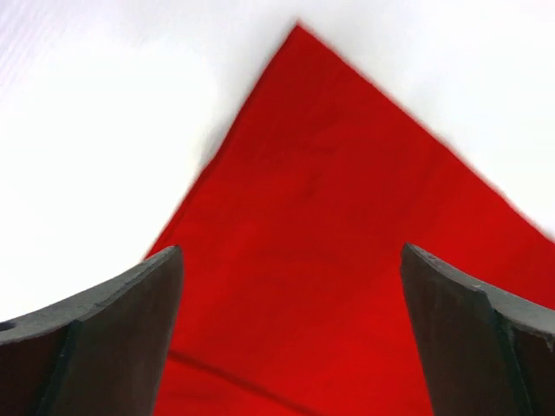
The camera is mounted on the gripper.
- distance from camera to the red t-shirt @ (305, 191) (cm): 26
- dist the spot at pixel (214, 24) to the red t-shirt @ (305, 191) (cm): 12
- distance from camera to the spot at pixel (292, 320) (cm): 28
- the spot at pixel (168, 310) / the spot at pixel (292, 320) distance (cm): 17
- nearer of the spot at pixel (425, 88) and the spot at pixel (410, 381): spot at pixel (425, 88)
- lens-to-spot at pixel (104, 271) distance (cm): 25
- dist the spot at pixel (410, 381) to the spot at pixel (351, 159) (cm): 20
